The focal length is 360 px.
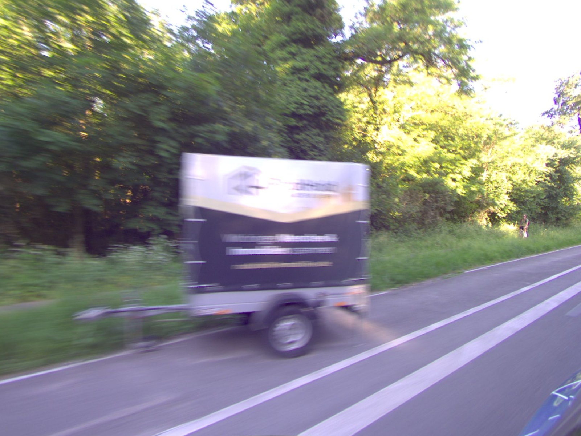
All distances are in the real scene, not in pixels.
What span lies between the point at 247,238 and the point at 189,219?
653 mm

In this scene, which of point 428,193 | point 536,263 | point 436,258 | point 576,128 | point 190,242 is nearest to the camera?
point 190,242

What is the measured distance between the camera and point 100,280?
7.82m

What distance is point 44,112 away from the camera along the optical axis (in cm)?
751

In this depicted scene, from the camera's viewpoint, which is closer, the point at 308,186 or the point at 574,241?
the point at 308,186

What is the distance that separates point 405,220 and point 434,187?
2.72 m

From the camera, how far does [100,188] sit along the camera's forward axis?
341 inches

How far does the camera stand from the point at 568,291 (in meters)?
7.63

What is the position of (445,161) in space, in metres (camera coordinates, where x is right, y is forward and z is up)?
(9.62, 22.96, 3.41)

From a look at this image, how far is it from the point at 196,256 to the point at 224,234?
37cm

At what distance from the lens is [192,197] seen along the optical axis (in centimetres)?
379

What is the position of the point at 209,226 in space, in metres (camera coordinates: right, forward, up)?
(-0.87, 3.83, -0.08)

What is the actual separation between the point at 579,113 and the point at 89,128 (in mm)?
75008

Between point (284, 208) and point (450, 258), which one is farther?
point (450, 258)

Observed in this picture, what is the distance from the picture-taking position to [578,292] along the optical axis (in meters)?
7.54

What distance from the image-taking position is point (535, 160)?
27418 millimetres

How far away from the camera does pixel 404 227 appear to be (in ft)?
64.2

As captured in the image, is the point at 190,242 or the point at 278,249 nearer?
the point at 190,242

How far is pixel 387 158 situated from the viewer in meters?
21.7

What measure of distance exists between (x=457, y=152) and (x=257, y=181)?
24.4m

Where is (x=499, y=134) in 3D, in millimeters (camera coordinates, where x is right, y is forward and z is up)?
(15759, 28018, 6108)

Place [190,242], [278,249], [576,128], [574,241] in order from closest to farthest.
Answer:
1. [190,242]
2. [278,249]
3. [574,241]
4. [576,128]

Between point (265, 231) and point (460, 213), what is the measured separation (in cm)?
2818
